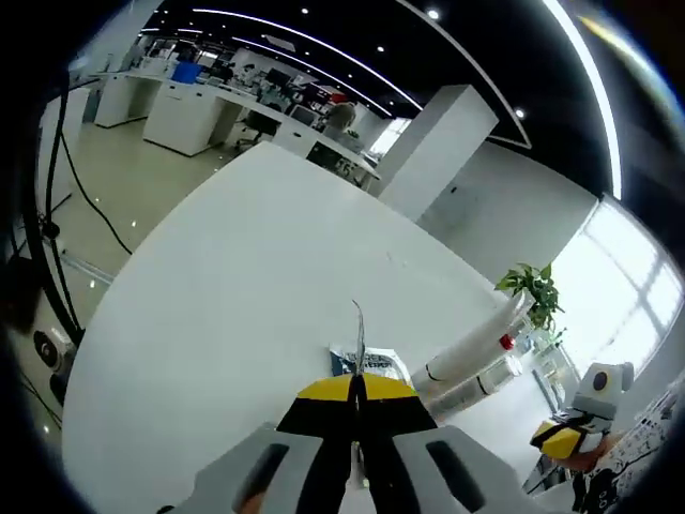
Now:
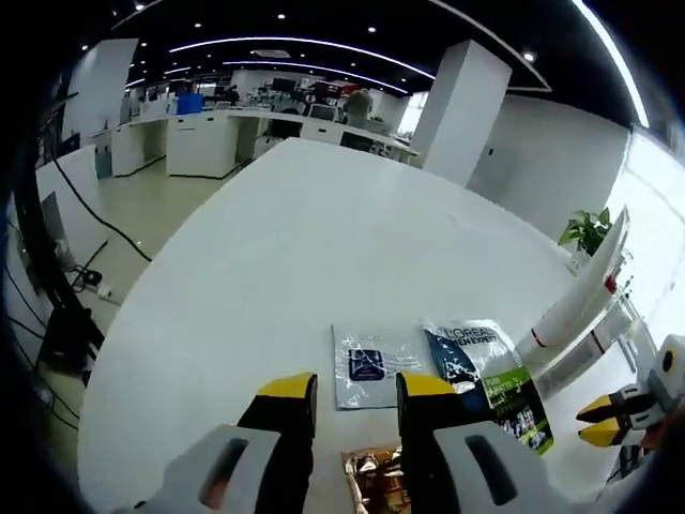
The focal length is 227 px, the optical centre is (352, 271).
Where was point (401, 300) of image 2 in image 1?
[319, 324]
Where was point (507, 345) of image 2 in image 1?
[403, 373]
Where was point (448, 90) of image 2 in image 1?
[430, 125]
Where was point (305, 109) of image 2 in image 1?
[288, 107]
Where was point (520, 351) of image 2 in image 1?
[415, 380]
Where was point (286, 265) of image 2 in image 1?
[236, 280]
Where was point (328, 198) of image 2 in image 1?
[280, 221]
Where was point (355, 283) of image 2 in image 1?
[286, 304]
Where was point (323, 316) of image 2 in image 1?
[258, 327]
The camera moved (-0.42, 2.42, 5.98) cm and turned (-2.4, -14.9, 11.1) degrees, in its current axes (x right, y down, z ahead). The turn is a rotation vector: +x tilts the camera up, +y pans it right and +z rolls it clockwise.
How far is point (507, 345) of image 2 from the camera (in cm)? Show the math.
Same point in image 1: (403, 373)
Lens distortion: too large to triangulate
Depth: about 18.1 cm
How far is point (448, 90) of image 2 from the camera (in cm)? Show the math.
Same point in image 1: (430, 125)
Lens distortion: too large to triangulate
Depth: about 174.2 cm
